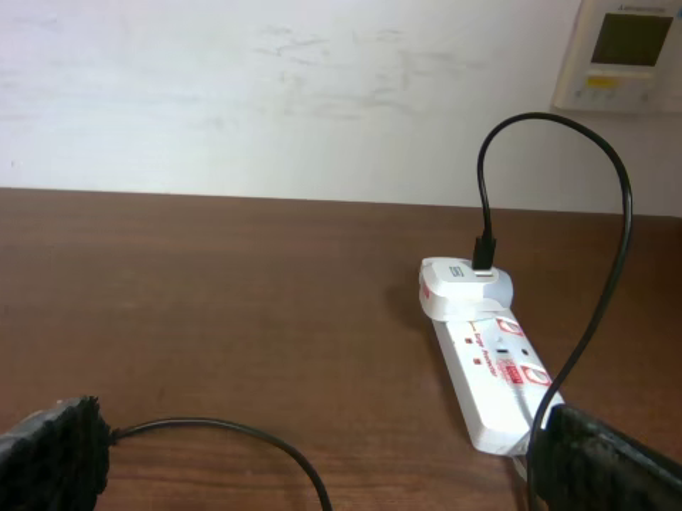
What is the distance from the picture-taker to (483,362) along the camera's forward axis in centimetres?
33.1

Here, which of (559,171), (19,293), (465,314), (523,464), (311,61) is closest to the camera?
(523,464)

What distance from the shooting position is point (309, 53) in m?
0.533

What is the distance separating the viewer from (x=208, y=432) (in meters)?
0.291

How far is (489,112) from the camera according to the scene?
58.1cm

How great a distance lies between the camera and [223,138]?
0.575 metres

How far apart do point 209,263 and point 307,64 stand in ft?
0.857

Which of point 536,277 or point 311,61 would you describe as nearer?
point 536,277

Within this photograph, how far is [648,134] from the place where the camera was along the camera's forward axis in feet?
1.975

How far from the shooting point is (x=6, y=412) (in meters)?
0.290

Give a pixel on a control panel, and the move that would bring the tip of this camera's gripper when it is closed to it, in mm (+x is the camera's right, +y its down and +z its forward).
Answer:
(635, 50), offset (343, -272, 444)

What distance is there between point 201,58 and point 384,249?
1.005ft

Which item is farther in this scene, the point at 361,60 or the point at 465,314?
the point at 361,60

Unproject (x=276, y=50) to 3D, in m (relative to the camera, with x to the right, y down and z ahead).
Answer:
(-0.075, -0.238, 0.530)

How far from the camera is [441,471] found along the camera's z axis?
281 mm

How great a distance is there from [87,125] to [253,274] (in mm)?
306

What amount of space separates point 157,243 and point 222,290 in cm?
12.0

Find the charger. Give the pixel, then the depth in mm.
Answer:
[232,427], 293 mm

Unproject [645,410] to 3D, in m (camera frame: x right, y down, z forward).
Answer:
(0.219, 0.112, 0.337)
